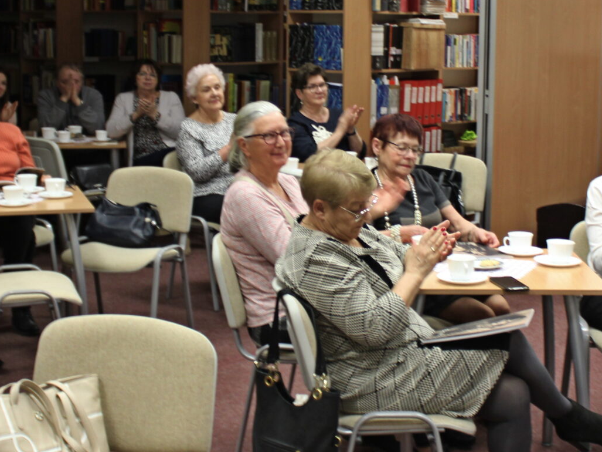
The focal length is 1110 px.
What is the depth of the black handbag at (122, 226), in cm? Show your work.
Edge pixels: (87, 220), (161, 227)
Actual span: about 38.2 cm
Span in the image = sqrt((161 - 87)^2 + (227 - 220)^2) = 74 px
Distance from the camera = focal length * actual span / span in the image = 1110 * 38.2 / 74 = 573.0 cm
